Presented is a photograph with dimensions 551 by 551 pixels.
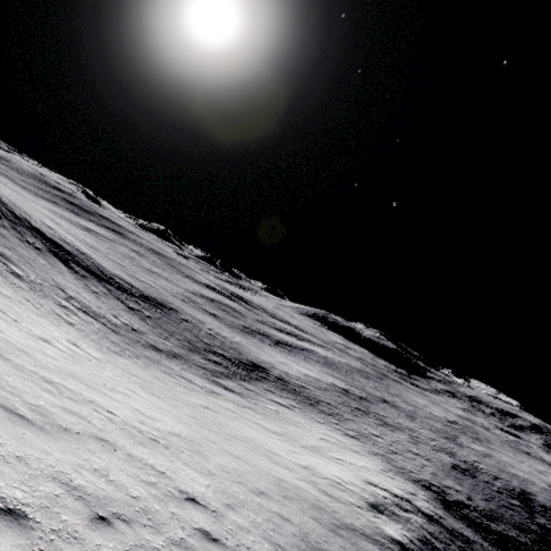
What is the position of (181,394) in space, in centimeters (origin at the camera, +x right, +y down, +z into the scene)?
(-513, 661, 2314)

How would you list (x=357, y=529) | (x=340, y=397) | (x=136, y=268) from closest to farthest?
1. (x=357, y=529)
2. (x=340, y=397)
3. (x=136, y=268)

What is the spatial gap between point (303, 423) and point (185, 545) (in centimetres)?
2691

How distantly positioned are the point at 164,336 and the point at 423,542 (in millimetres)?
26167

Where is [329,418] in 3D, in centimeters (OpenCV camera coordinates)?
(503, 1330, 3850)

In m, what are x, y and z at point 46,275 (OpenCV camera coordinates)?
(-17.13, 0.12, 32.19)

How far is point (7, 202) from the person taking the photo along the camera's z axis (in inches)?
1697

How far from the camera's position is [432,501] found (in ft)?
96.0

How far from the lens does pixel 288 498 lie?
42.1ft

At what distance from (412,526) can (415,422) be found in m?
41.6

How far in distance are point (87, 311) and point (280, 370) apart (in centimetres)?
2510

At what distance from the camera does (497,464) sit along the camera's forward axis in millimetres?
53951

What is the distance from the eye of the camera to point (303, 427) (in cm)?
3102

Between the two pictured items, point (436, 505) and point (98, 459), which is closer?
point (98, 459)

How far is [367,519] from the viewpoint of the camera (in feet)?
53.9

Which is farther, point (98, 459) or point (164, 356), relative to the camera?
point (164, 356)

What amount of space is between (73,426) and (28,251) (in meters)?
30.8

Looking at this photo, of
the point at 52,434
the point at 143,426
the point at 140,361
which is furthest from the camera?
the point at 140,361

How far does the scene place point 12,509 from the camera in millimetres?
4769

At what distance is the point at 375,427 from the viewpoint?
4411cm

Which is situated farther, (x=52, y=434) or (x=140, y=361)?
(x=140, y=361)

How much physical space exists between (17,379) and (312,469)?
48.0 ft

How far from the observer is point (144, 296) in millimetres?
47843
